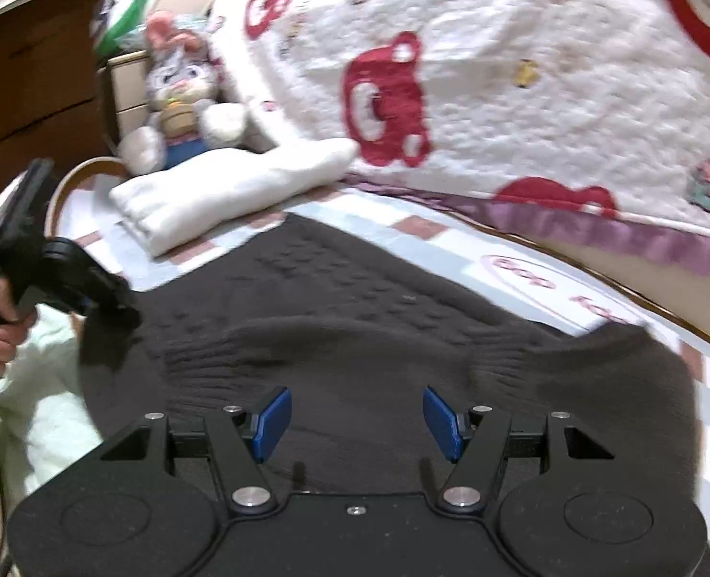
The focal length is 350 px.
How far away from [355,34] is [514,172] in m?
0.396

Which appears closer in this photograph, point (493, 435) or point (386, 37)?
point (493, 435)

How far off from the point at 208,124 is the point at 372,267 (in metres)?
0.577

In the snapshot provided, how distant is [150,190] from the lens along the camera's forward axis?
0.460 m

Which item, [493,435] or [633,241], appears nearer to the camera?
[493,435]

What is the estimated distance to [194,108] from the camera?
69.4 centimetres

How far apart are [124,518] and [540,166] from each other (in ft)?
1.769

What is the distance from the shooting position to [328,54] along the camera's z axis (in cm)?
61.9

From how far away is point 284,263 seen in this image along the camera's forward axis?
1.211 ft

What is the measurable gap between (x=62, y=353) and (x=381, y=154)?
59.0cm

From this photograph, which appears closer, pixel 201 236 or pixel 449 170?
pixel 201 236

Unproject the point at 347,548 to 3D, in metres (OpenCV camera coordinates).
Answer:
(-0.001, 0.039, 0.044)

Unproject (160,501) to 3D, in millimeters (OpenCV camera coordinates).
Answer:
(-35, 37, 48)

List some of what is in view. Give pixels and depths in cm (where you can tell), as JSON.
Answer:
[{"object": "stuffed rabbit", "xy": [178, 105], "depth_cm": 68.0}, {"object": "dark brown cable-knit sweater", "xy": [360, 316]}]

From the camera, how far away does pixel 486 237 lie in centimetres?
45.3

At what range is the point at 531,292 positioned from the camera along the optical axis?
1.173 ft

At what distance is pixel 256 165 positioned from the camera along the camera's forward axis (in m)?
0.499

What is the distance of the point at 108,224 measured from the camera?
0.503m
